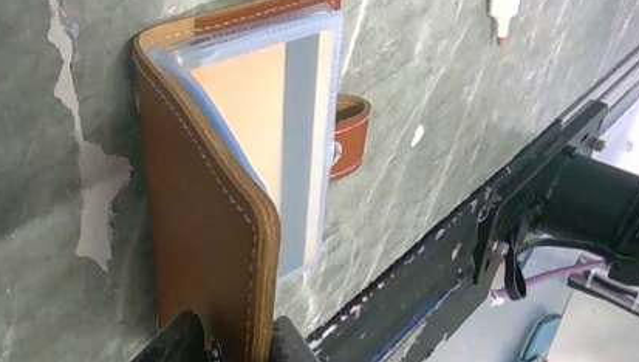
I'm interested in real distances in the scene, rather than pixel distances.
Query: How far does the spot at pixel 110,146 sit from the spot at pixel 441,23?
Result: ~16.9 centimetres
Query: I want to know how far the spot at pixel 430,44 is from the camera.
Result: About 28.9 centimetres.
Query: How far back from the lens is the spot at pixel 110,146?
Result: It's 16.6 centimetres away.
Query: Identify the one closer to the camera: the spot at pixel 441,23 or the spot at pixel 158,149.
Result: The spot at pixel 158,149.
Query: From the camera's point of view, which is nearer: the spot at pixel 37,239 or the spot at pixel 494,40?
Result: The spot at pixel 37,239, I think.
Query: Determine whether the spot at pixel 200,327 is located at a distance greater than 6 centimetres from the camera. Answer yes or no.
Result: Yes
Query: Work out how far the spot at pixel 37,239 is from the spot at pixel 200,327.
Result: I get 5.1 centimetres.
